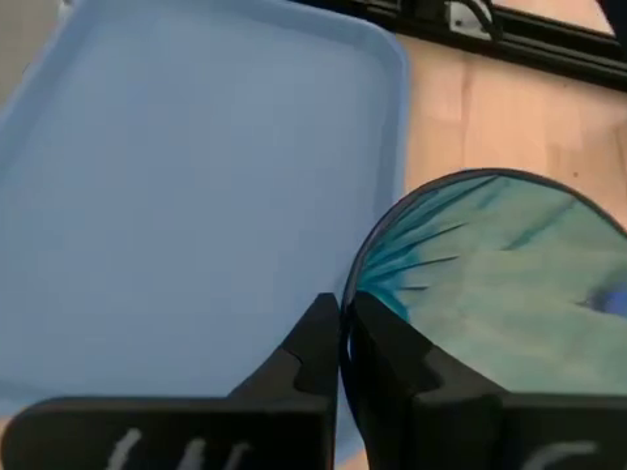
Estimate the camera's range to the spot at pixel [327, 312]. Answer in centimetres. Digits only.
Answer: 9.1
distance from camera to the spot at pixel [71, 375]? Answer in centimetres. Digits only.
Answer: 28.1
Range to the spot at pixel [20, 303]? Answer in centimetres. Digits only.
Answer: 29.6
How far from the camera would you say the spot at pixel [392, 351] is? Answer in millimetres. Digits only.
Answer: 72
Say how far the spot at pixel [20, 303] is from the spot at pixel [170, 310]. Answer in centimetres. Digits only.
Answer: 10.8
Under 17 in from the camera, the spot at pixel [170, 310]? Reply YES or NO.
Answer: YES
